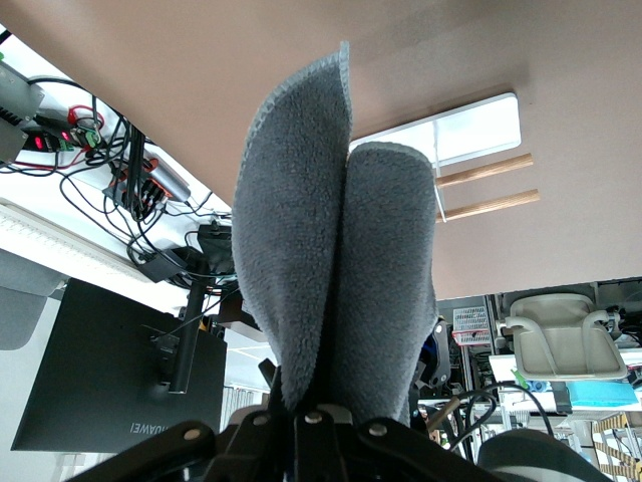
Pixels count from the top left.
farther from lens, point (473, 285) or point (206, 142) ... Point (473, 285).
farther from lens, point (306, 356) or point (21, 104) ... Point (21, 104).
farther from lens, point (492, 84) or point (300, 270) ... Point (492, 84).
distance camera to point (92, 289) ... 0.799 m.
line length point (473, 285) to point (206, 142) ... 0.768 m.
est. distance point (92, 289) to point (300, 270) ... 0.813 m.
